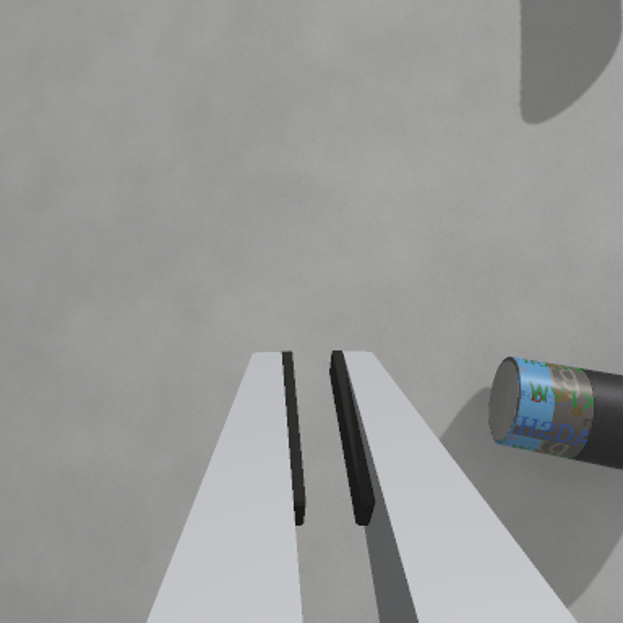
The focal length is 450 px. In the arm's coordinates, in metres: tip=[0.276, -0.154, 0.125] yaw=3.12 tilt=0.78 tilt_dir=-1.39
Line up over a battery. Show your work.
Battery: pixel (583, 416)
Going straight down, the gripper lands at: (327, 360)
Error right in the image ~ 0.066 m
Error up in the image ~ -0.015 m
Image right, in the arm's axes = (cos(yaw), sin(yaw)) = (cos(3.12), sin(3.12)) = (-1.000, 0.022)
Image up, in the arm's axes = (-sin(yaw), cos(yaw)) = (-0.022, -1.000)
Move = error right * image right + error up * image up = 0.066 * (-1.000, 0.022) + (-0.015) * (-0.022, -1.000) = (-0.066, 0.016) m
Target = tip + move = (0.276, -0.154) + (-0.066, 0.016) = (0.210, -0.138) m
Length of the move = sqrt((-0.066)**2 + 0.016**2) = 0.068 m
Lined up before moving (within 0.02 m)? 0.068 >= 0.02, so no
